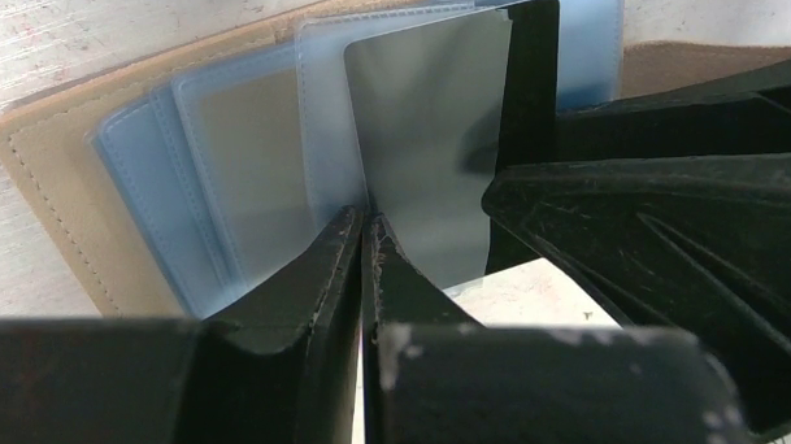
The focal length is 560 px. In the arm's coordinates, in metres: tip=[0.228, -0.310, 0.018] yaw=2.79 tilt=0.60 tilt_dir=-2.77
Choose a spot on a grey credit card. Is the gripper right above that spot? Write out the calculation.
Grey credit card: at (431, 136)
Going straight down, the gripper lands at: (348, 203)
Gap right in the image ≈ 0.020 m
Gap up in the image ≈ 0.020 m
Image right, in the arm's axes = (cos(yaw), sin(yaw)) = (cos(2.79), sin(2.79)) = (-0.939, 0.344)
Image up, in the arm's axes = (-sin(yaw), cos(yaw)) = (-0.344, -0.939)
Move = gap right * image right + gap up * image up = 0.020 * (-0.939, 0.344) + 0.020 * (-0.344, -0.939) = (-0.026, -0.012) m
Target = tip + move = (0.228, -0.310) + (-0.026, -0.012) = (0.202, -0.322) m
Length of the move = sqrt((-0.026)^2 + (-0.012)^2) = 0.029 m
Lined up (within 0.02 m)? 0.029 >= 0.02, so no
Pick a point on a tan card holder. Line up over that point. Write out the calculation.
Tan card holder: at (55, 175)
Going straight down, the gripper lands at: (348, 203)
Gap right in the image ≈ -0.066 m
Gap up in the image ≈ 0.027 m
Image right, in the arm's axes = (cos(yaw), sin(yaw)) = (cos(2.79), sin(2.79)) = (-0.939, 0.344)
Image up, in the arm's axes = (-sin(yaw), cos(yaw)) = (-0.344, -0.939)
Move = gap right * image right + gap up * image up = -0.066 * (-0.939, 0.344) + 0.027 * (-0.344, -0.939) = (0.053, -0.048) m
Target = tip + move = (0.228, -0.310) + (0.053, -0.048) = (0.281, -0.358) m
Length of the move = sqrt(0.053^2 + (-0.048)^2) = 0.072 m
Lined up before the move (within 0.02 m)? 0.072 >= 0.02, so no
